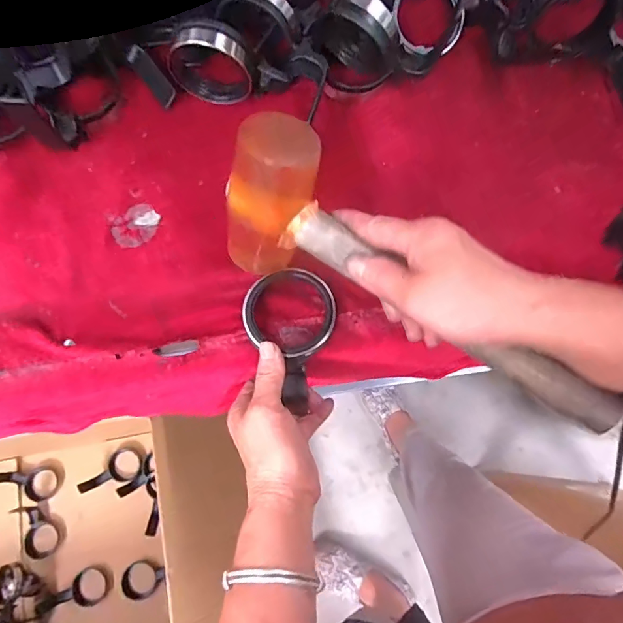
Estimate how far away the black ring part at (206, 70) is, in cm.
36.8
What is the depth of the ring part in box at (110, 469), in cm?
93.8
